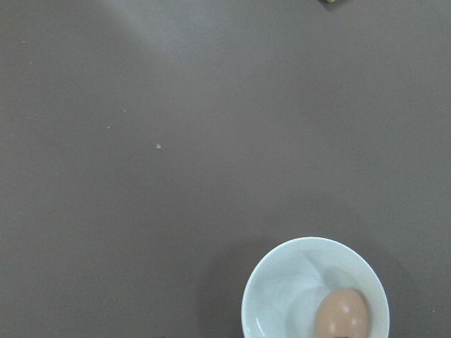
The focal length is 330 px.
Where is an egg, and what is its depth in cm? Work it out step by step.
Location: (342, 315)
Edge pixels: (316, 313), (367, 313)
Size in the image = 367 − 316 = 51 px
True size ≈ 3.8 cm
Distance = focal length × true size / size in the image = 330 × 3.8 / 51 = 24.6 cm
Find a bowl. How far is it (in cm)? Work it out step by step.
Location: (289, 284)
Edge pixels: (245, 287), (382, 287)
Size in the image = 382 − 245 = 137 px
True size ≈ 10.4 cm
Distance = focal length × true size / size in the image = 330 × 10.4 / 137 = 25.1 cm
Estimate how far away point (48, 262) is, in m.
0.275
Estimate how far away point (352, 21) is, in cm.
35.6
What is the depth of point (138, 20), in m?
0.336
